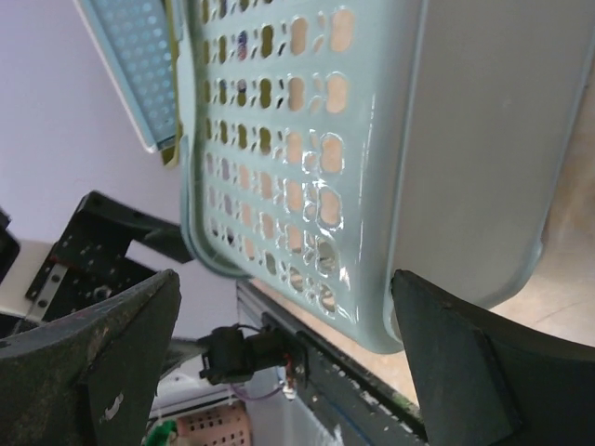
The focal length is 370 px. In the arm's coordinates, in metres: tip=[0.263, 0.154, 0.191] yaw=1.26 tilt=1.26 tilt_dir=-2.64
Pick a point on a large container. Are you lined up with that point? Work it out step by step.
Large container: at (366, 139)
Going straight down, the gripper lands at: (326, 270)
Error right in the picture ≈ 0.026 m
Error up in the picture ≈ 0.053 m
Picture right, in the arm's axes = (cos(yaw), sin(yaw)) = (cos(1.26), sin(1.26)) = (0.306, 0.952)
Picture up, in the arm's axes = (-sin(yaw), cos(yaw)) = (-0.952, 0.306)
Move = error right * picture right + error up * picture up = 0.026 * (0.306, 0.952) + 0.053 * (-0.952, 0.306) = (-0.042, 0.041) m
New position = tip + move = (0.263, 0.154) + (-0.042, 0.041) = (0.221, 0.195) m
Distance to move = sqrt((-0.042)^2 + 0.041^2) = 0.059 m
Lined up (within 0.02 m)? 0.059 >= 0.02, so no
